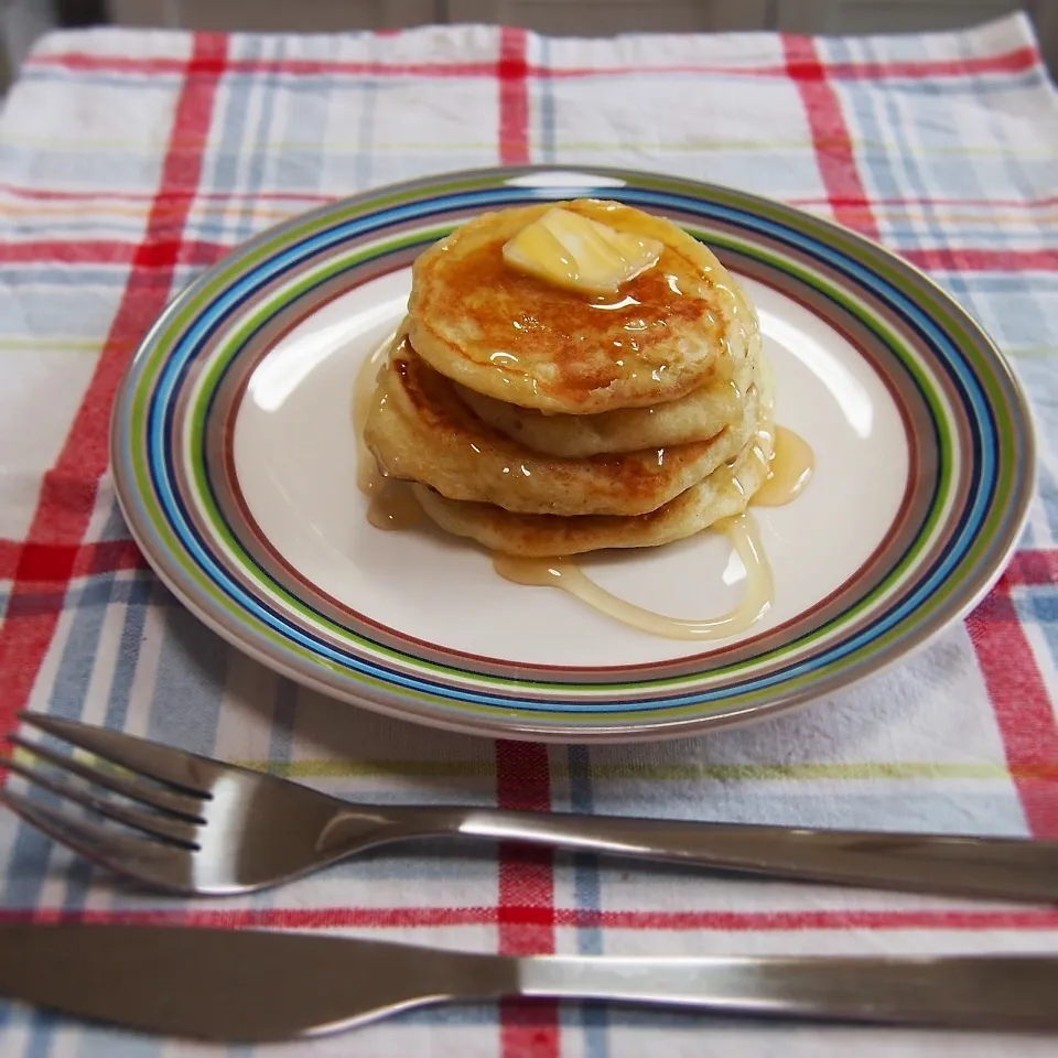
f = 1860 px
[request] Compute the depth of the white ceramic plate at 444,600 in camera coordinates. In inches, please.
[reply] 16.4 inches
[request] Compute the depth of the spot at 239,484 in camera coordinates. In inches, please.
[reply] 17.4 inches
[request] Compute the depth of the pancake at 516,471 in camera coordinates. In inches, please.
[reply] 16.5 inches
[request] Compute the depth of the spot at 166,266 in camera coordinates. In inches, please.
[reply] 21.5 inches
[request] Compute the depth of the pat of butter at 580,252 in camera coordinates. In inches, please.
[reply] 16.9 inches
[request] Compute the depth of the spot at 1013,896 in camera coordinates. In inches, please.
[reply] 14.3 inches
